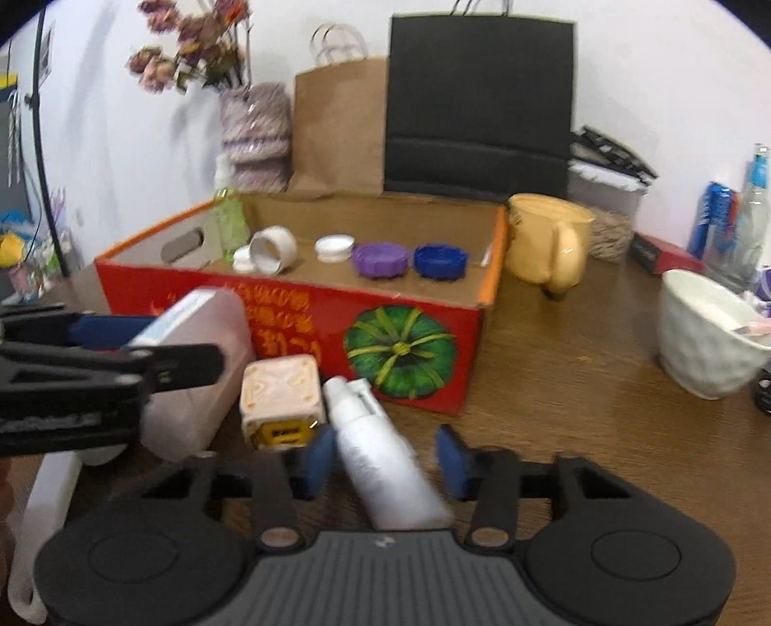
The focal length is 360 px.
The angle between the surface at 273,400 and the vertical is 89°.
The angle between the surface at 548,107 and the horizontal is 88°.
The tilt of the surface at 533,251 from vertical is 0°.
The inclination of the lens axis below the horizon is 30°.
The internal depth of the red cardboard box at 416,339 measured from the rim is 0.069 meters.
